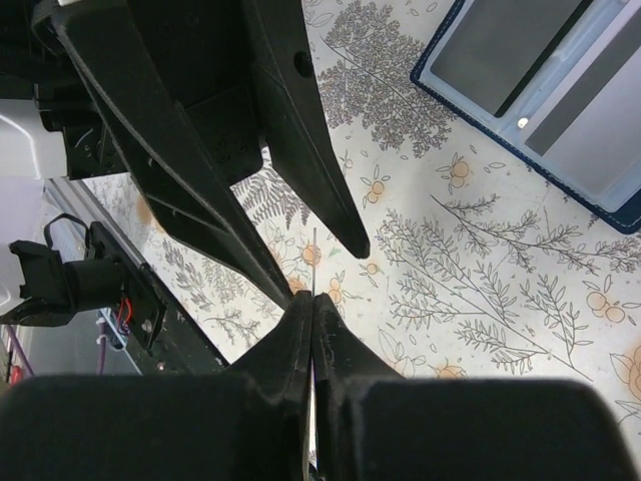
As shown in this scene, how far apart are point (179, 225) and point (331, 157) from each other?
0.250 ft

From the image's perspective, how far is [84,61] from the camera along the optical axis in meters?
0.131

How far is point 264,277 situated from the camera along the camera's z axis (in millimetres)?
166

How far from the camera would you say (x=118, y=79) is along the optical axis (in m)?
0.137

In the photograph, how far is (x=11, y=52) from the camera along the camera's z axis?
188mm

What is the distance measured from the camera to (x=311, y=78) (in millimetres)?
170

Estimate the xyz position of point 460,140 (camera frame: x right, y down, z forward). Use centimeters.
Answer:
(8.7, -6.2, 27.2)

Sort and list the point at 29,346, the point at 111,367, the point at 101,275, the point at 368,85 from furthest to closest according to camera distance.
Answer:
the point at 29,346 > the point at 111,367 > the point at 101,275 > the point at 368,85

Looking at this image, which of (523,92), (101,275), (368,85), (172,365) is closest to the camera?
(523,92)

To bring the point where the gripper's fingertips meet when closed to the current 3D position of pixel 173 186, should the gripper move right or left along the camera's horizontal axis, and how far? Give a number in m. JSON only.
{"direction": "left", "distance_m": 0.060}

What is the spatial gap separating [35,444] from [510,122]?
0.865 ft

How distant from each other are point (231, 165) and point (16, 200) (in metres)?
0.688

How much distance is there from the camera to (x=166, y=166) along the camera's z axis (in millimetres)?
150

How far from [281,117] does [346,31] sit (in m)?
0.183

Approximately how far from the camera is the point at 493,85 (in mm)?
249

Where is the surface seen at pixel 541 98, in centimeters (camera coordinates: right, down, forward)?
(11.9, -7.7, 23.4)

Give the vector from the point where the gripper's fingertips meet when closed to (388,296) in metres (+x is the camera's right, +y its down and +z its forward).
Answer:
(0.050, 0.020, 0.161)

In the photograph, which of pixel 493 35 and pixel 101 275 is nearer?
pixel 493 35

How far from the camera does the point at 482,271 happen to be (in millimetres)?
267

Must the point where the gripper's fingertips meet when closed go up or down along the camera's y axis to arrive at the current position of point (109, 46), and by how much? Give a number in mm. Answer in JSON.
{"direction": "up", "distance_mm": 80}

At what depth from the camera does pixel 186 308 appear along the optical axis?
1.544 ft

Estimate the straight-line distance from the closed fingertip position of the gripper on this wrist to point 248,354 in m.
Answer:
0.062

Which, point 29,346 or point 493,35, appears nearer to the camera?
point 493,35

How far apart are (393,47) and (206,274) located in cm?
27.8

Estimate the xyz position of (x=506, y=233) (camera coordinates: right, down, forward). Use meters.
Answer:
(0.110, -0.004, 0.257)

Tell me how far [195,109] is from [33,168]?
0.146 metres

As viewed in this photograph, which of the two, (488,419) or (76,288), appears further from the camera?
(76,288)
